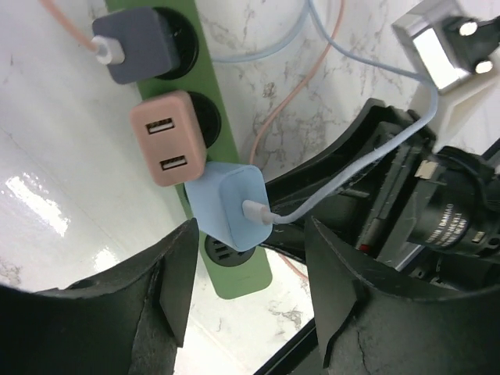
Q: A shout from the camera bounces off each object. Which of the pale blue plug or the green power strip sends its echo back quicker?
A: the pale blue plug
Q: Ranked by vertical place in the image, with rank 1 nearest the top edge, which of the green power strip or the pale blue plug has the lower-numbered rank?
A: the pale blue plug
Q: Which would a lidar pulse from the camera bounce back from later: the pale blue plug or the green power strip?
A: the green power strip
